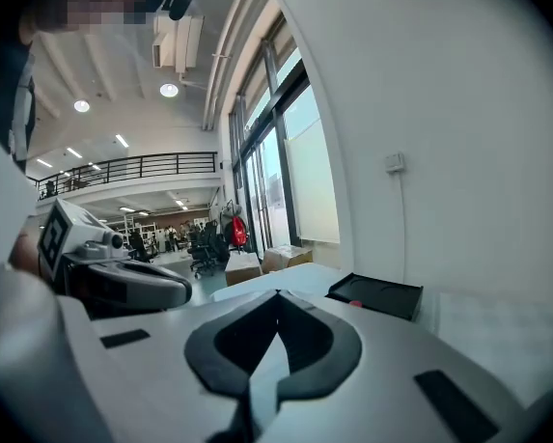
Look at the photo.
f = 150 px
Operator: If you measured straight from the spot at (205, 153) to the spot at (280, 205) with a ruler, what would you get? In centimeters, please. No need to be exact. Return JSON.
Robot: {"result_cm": 407}
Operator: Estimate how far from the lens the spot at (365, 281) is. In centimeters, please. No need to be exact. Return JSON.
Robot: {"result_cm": 42}
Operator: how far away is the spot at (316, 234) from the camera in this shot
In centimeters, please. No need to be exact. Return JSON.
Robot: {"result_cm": 162}
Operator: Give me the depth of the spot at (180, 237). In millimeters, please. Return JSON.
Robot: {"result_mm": 4581}
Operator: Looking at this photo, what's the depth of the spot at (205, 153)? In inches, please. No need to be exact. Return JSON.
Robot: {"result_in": 178}
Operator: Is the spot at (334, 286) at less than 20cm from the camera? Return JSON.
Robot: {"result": false}
